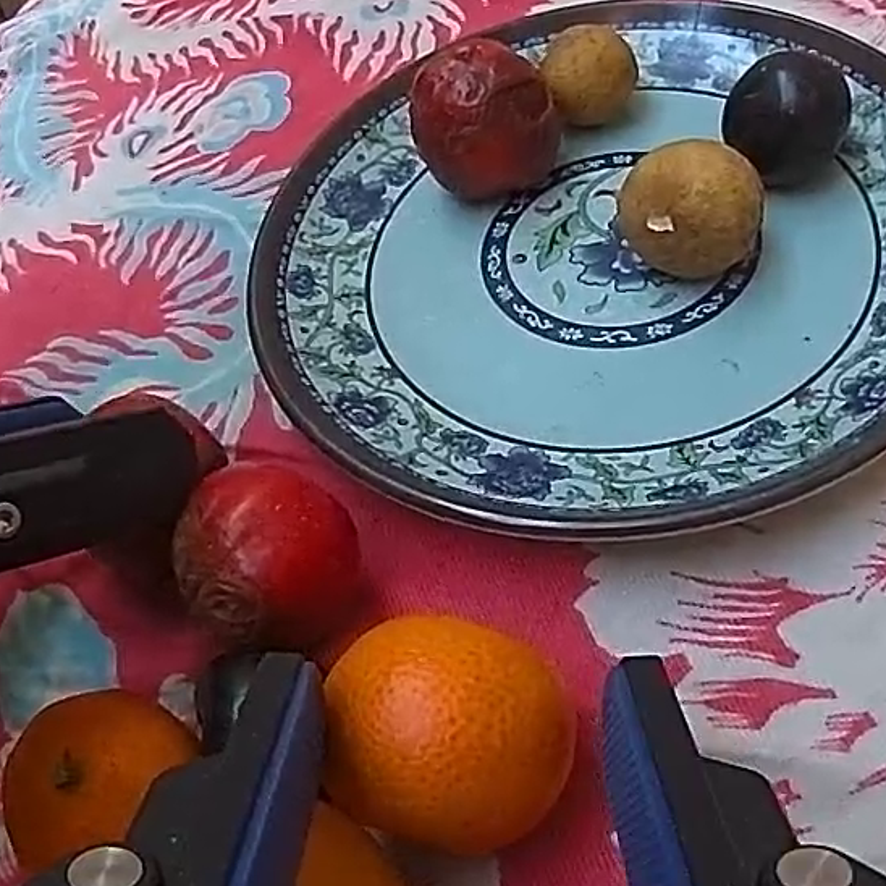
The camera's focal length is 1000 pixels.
### Please report the distance between the lens and the blue-patterned plate. Write numbers in words.
one hundred eighty-four millimetres

### Ignore everything else; how wide is the dark red fruit located at (x=484, y=120)? Write numbers in words.
thirty millimetres

### 57 millimetres of clearance, enough for the brown fruit located at (x=691, y=207)?
yes

